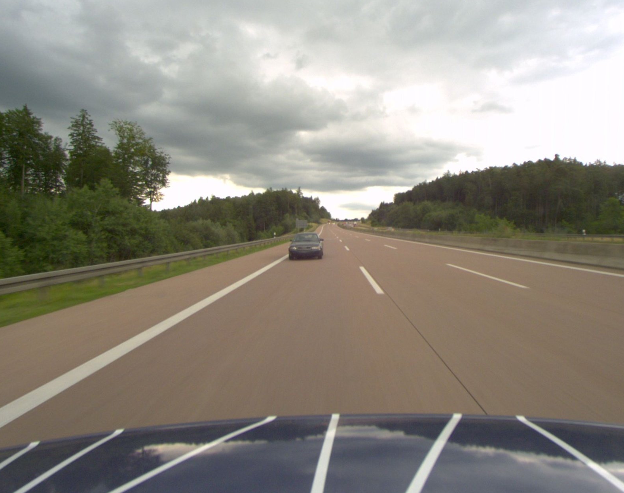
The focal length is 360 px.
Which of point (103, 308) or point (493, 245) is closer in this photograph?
point (103, 308)

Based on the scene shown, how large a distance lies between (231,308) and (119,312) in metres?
2.41

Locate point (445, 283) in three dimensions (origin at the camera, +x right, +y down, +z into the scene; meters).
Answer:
(3.88, 1.05, 10.08)

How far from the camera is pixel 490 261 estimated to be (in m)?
15.7

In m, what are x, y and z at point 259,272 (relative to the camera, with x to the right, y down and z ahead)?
(-1.96, 1.00, 14.44)

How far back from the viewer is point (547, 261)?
584 inches

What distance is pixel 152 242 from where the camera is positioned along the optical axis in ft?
224

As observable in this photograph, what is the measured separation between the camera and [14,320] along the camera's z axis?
7399 mm

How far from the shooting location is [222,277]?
13.4 meters

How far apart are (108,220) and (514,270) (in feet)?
183

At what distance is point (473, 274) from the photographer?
39.2ft

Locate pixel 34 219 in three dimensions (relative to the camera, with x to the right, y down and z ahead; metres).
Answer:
(-42.87, -4.37, 59.38)

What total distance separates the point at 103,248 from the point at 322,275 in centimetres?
5205

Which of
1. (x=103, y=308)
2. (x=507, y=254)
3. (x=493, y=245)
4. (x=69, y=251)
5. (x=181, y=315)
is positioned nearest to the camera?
(x=181, y=315)

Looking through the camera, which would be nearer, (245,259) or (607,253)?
(607,253)

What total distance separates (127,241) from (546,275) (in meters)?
57.3

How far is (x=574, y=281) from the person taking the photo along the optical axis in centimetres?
984

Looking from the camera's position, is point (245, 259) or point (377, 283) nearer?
point (377, 283)

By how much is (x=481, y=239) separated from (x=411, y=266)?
1007 centimetres

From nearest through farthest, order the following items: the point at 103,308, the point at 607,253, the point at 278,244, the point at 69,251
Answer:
the point at 103,308 → the point at 607,253 → the point at 278,244 → the point at 69,251

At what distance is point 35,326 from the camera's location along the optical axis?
7237 mm

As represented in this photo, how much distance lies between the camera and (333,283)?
11.1m

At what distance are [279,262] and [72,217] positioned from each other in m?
45.3
